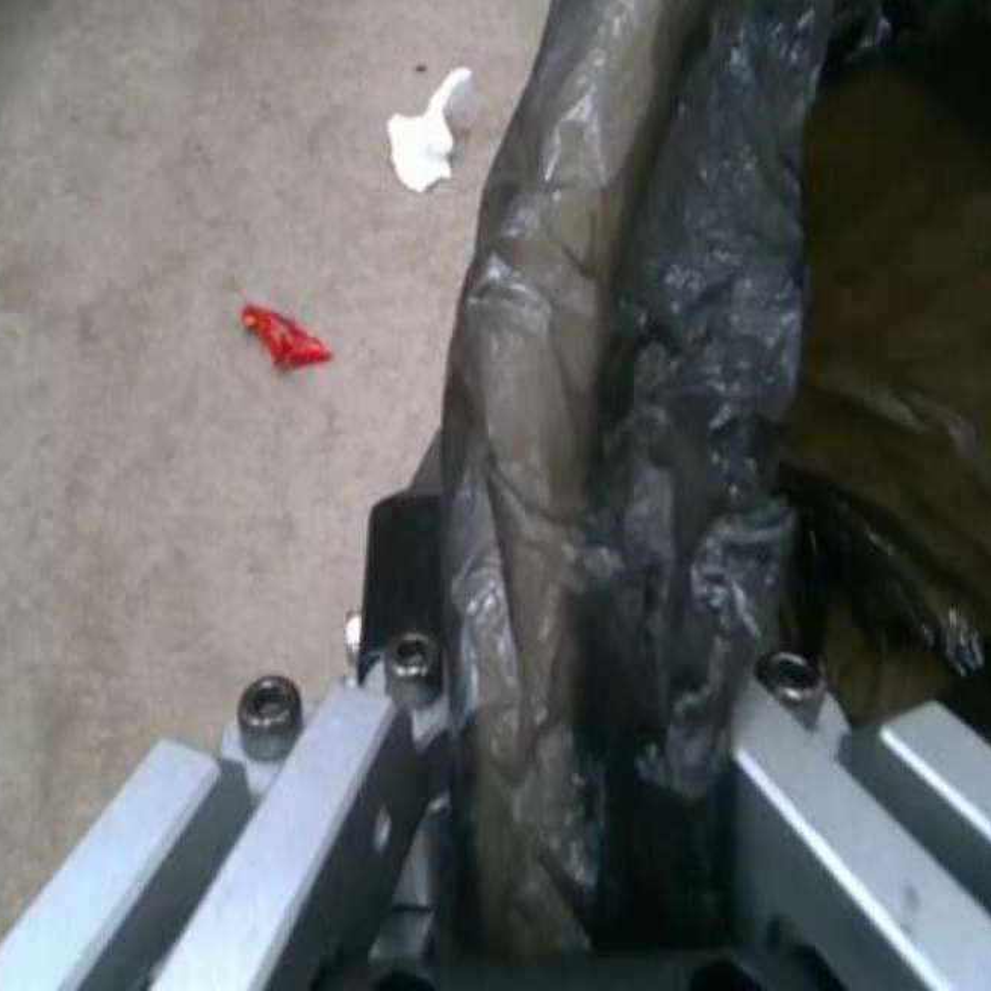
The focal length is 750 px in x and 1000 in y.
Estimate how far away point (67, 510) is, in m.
0.578
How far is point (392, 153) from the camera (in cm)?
76.9
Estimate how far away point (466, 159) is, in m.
0.769
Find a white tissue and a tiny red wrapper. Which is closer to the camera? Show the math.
White tissue: at (424, 141), depth ≈ 76.4 cm
Tiny red wrapper: at (292, 345), depth ≈ 65.1 cm
Comparison: 65.1 < 76.4
Answer: tiny red wrapper
